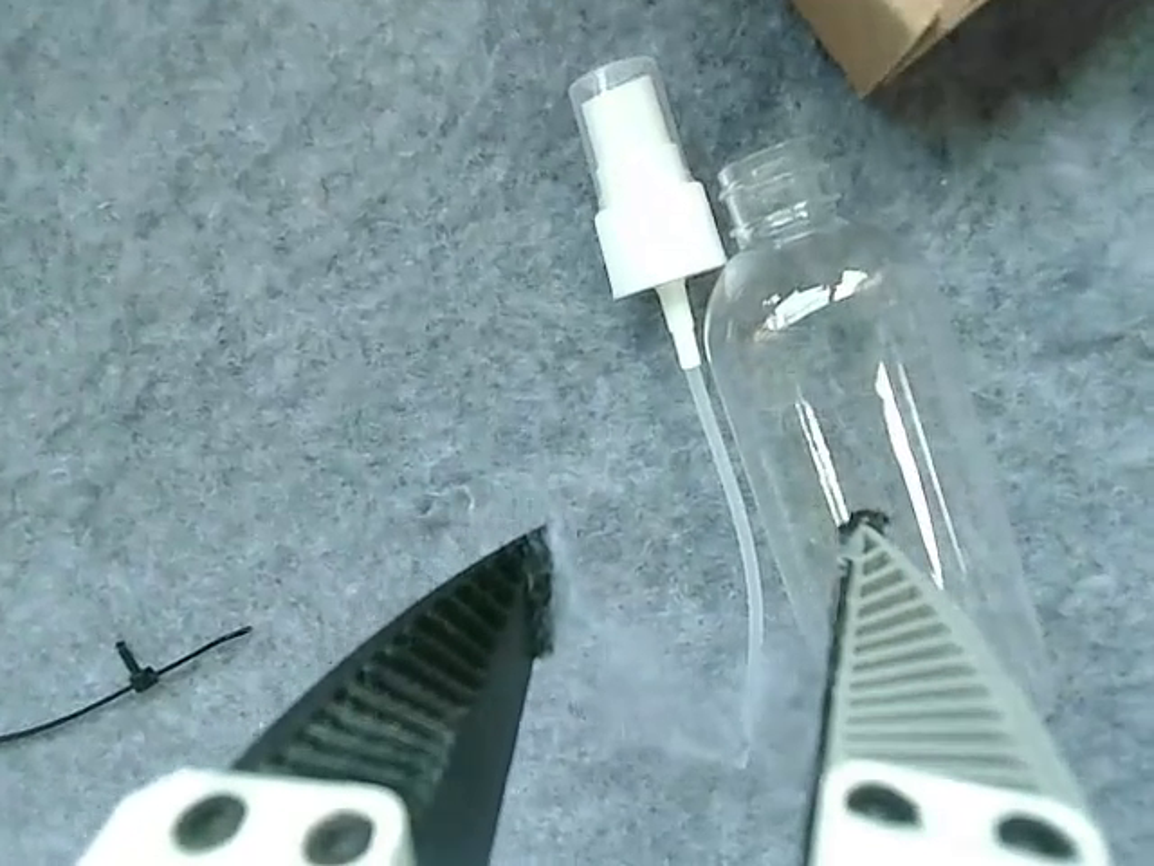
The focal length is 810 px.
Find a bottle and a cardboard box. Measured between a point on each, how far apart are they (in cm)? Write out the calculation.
Bottle: at (832, 347), depth ≈ 16.8 cm
Cardboard box: at (875, 36), depth ≈ 13.3 cm
Gap across the image ≈ 4.7 cm
Depth gap = 16.8 - 13.3 = 3.5 cm
Straight-line distance = √(gap across the image² + depth gap²) = √(4.7² + 3.5²) = 5.9 cm
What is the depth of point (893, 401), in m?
0.168
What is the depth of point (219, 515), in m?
0.198
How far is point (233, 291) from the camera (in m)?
0.185
